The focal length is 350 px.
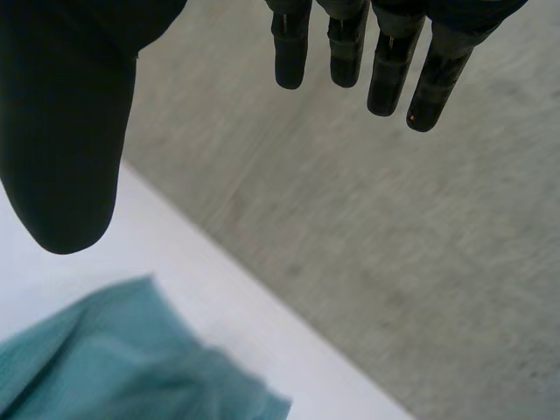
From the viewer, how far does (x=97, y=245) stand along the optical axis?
0.510 meters

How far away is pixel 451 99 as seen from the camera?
600 mm

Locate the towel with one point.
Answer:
(115, 359)

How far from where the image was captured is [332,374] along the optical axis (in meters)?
0.606

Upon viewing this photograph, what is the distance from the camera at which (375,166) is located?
64.8 cm

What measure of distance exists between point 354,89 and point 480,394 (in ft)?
1.977

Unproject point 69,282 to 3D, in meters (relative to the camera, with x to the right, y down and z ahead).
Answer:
(-0.252, 0.091, 0.415)

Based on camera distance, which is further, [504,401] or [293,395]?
[504,401]

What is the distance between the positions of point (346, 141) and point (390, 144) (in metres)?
0.081

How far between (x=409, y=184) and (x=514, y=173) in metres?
0.168

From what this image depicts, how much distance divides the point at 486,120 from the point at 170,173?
0.641 meters

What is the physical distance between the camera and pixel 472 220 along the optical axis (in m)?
0.603

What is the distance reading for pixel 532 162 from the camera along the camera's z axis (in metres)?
0.569

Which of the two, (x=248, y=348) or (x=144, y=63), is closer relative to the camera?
(x=248, y=348)

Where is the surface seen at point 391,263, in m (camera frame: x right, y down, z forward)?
(0.217, 0.107, 0.651)

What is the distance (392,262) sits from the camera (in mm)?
650

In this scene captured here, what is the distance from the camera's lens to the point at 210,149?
753 mm
